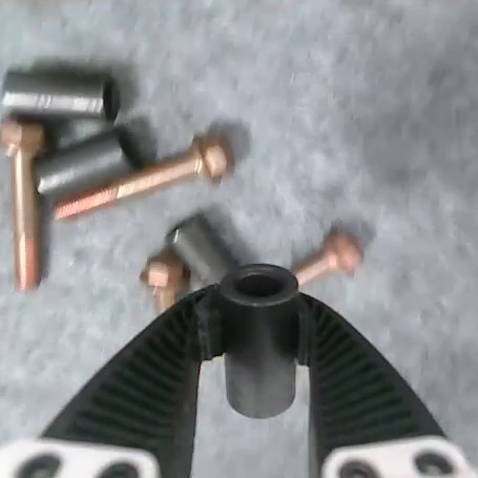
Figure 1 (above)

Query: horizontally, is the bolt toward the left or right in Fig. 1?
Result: Left.
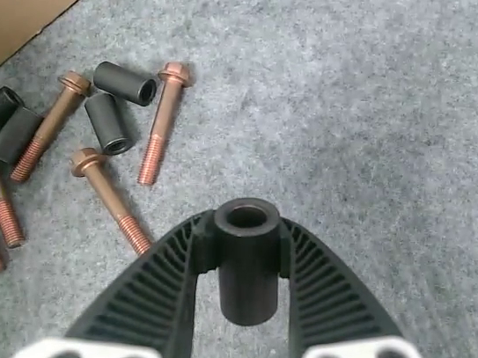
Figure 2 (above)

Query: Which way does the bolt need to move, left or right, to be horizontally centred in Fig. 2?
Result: Right.
